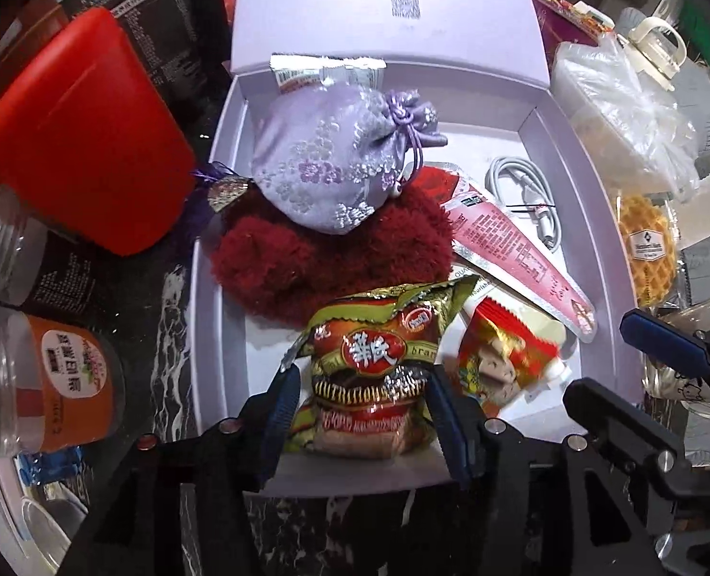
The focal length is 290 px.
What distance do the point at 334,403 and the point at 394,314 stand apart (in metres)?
0.039

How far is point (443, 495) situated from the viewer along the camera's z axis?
0.445ft

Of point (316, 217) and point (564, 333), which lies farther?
point (564, 333)

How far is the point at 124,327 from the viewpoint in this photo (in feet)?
0.506

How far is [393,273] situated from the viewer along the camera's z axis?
111 millimetres

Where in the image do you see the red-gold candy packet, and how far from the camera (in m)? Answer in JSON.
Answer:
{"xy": [499, 362], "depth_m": 0.107}

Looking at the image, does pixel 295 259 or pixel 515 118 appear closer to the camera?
pixel 295 259

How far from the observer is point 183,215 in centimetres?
11.4

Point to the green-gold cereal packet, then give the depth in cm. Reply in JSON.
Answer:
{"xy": [375, 367], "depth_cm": 10.1}

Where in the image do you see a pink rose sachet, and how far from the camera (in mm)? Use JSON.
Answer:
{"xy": [514, 252], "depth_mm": 148}

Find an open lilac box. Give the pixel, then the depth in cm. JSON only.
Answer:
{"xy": [595, 238], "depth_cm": 13.7}

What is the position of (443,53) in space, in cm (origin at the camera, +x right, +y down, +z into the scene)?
(5.5, -14.9, 13.6)

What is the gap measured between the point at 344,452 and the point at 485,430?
0.059 m

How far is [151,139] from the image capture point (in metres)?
0.118

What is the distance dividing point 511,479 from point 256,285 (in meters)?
0.107

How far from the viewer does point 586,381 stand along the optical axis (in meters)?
0.073

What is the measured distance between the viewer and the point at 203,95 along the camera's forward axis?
0.591 feet

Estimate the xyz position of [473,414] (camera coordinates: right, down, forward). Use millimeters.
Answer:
(37, 39, 80)

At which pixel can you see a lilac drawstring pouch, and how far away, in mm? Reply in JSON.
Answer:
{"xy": [332, 161], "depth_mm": 87}

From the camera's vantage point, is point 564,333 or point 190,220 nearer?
point 190,220

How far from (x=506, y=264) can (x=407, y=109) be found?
9.7 cm

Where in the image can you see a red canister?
(79,133)

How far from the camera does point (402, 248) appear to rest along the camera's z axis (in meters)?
0.108
